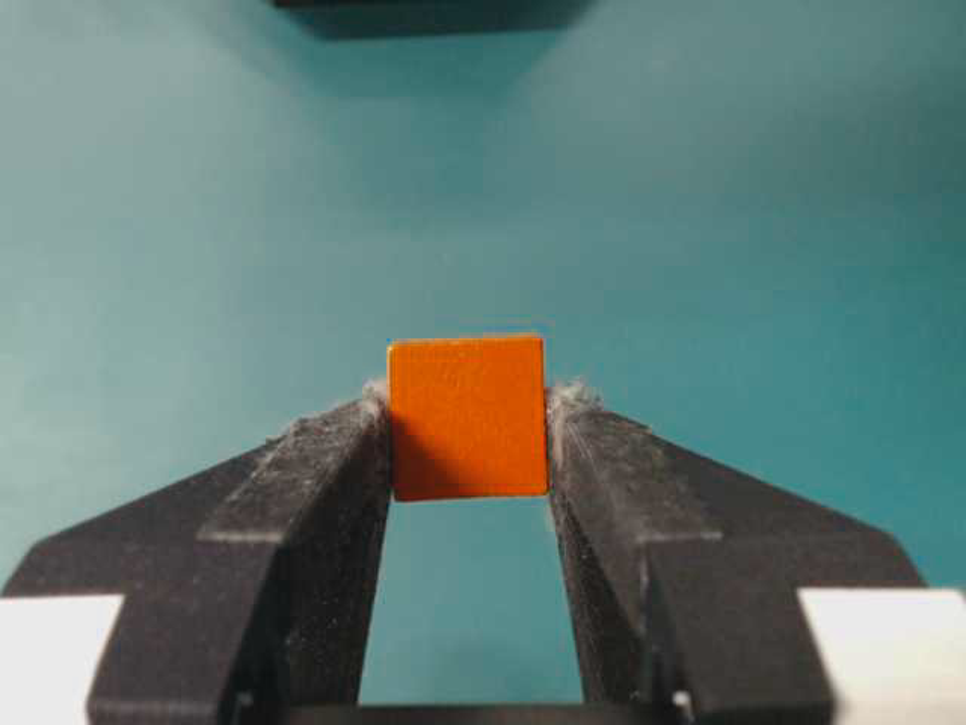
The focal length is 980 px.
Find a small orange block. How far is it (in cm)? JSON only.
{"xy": [464, 396], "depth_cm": 15.3}
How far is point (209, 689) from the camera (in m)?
0.072
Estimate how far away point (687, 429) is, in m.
0.285
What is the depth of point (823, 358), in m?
0.293
